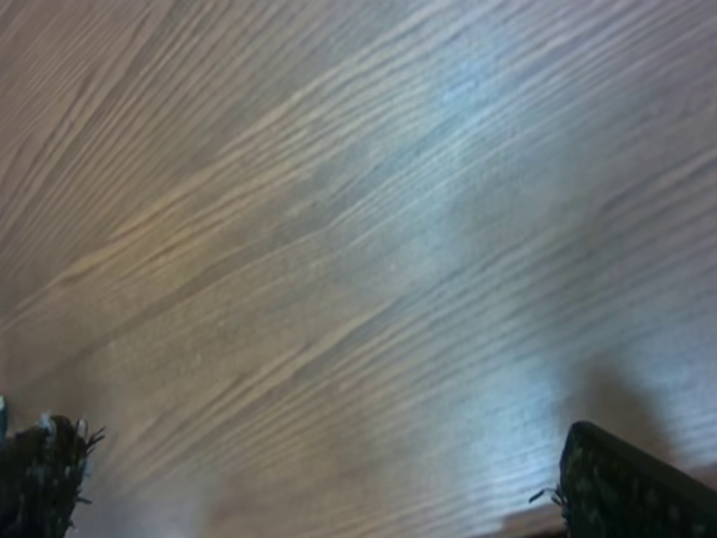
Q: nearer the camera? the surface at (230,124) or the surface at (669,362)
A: surface at (669,362)
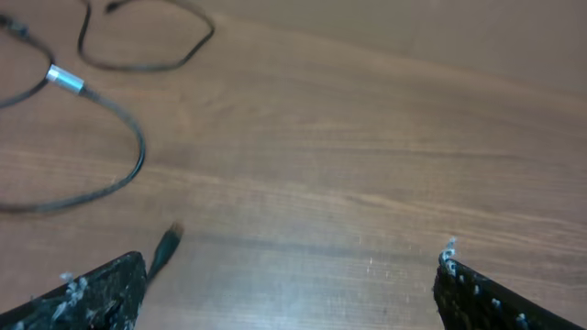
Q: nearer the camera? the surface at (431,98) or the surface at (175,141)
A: surface at (175,141)
